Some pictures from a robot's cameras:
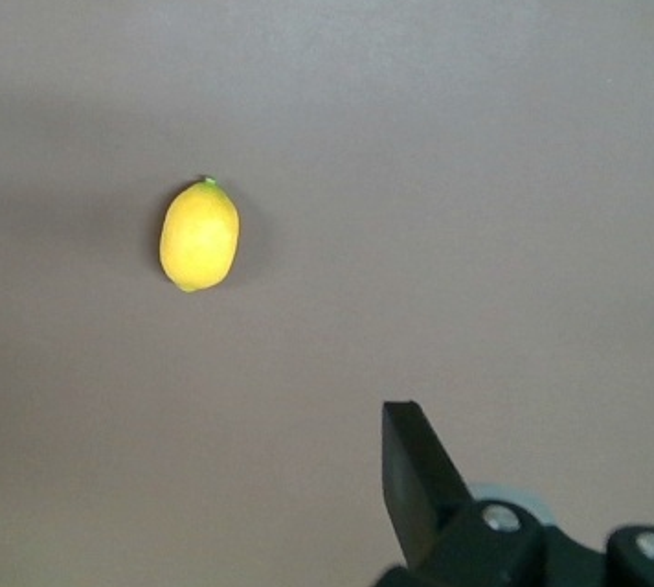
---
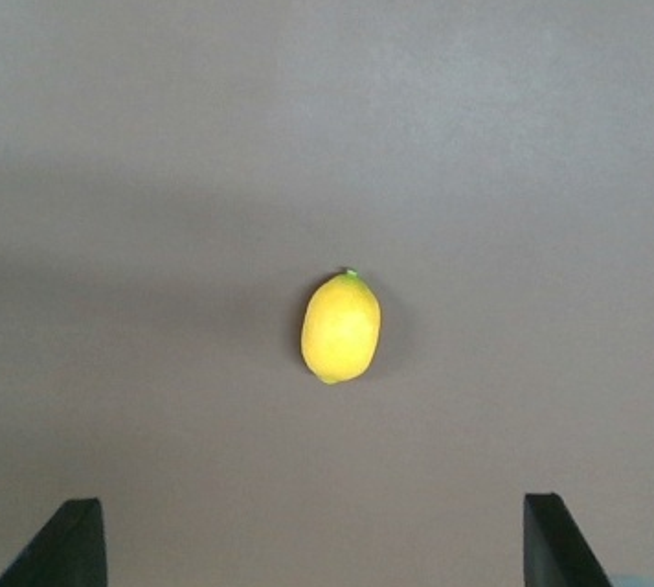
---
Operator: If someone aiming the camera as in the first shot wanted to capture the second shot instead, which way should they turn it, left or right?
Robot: left
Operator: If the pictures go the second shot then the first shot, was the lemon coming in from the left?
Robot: no
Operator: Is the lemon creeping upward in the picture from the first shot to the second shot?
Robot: no
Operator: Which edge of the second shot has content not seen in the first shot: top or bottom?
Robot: top
